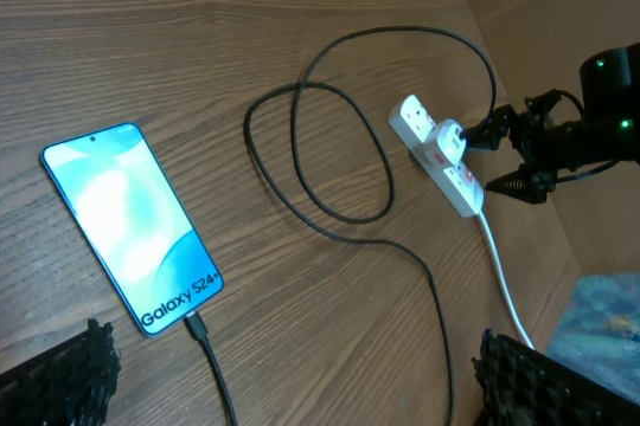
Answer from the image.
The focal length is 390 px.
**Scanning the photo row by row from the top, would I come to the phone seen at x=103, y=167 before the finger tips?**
Yes.

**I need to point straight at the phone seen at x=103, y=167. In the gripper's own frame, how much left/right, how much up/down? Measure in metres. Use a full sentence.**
Aligning the claw with the phone seen at x=103, y=167 in the gripper's frame takes 0.148 m to the left and 0.024 m down.

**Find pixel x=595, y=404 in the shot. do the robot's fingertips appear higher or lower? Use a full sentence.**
The robot's fingertips are higher in the shot.

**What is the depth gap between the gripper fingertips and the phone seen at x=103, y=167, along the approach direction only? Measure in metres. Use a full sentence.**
The remaining forward travel before the fingers are even with the phone is 0.204 m.

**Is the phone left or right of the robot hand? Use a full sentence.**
The phone lies to the gripper's left.

